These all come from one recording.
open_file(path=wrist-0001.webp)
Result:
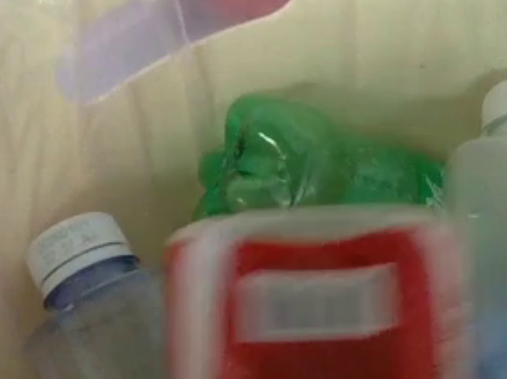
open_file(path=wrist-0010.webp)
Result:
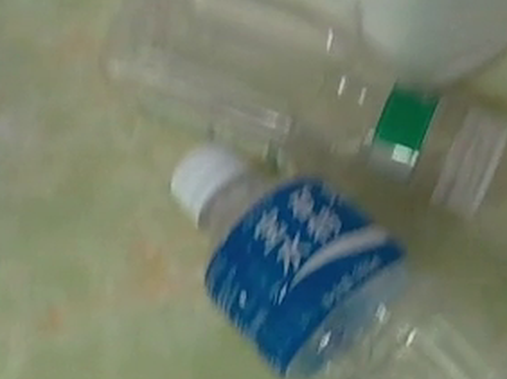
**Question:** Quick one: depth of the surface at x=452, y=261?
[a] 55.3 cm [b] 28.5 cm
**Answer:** b

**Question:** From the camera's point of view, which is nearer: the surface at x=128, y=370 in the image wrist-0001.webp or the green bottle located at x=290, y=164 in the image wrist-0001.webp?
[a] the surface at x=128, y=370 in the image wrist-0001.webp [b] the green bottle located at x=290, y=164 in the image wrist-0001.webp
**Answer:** a

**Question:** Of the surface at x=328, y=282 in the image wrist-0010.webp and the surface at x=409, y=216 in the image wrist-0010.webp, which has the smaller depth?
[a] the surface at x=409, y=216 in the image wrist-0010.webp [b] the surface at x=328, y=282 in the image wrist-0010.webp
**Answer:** b

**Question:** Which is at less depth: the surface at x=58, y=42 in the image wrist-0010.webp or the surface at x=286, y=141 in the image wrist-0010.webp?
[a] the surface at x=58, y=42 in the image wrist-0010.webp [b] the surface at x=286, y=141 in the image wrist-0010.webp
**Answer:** b

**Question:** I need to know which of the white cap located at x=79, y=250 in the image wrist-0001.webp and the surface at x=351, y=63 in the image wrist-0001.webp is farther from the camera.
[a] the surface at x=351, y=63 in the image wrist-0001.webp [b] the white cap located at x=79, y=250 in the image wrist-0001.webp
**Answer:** a

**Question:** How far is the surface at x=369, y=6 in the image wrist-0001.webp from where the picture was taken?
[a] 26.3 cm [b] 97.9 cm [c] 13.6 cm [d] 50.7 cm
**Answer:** a

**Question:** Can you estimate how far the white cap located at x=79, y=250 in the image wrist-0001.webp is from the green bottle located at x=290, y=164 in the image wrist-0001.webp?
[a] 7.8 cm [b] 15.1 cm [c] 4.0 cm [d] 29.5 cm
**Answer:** a

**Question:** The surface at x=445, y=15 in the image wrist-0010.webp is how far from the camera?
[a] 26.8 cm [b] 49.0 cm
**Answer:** a

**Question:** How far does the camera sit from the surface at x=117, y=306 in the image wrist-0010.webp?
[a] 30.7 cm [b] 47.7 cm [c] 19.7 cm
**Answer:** a

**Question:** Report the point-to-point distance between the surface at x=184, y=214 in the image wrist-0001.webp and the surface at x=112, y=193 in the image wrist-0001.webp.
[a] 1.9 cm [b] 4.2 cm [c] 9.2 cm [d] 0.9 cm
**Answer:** b

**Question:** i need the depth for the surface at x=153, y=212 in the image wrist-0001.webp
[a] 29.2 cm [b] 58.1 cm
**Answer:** a

